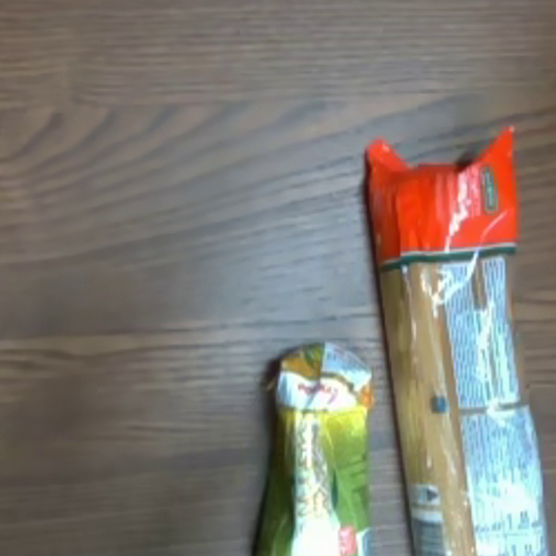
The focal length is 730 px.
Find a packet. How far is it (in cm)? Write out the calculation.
Position in the image: (441, 205)
Edge pixels: (398, 430), (531, 414)
Span in the image = √((531 − 398)² + (430 − 414)²) = 134 px
Physical span ≈ 6.9 cm
Distance from the camera = focal length × physical span ÷ span in the image = 730 × 6.9 ÷ 134 = 37.6 cm
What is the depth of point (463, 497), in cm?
36.9
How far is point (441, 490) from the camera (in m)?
0.37
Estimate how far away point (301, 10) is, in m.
0.41
